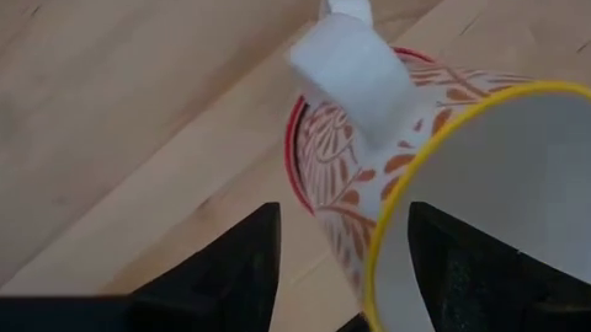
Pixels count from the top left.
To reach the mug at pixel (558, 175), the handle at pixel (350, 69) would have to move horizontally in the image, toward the right.
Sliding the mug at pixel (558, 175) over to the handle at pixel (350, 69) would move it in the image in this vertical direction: up.
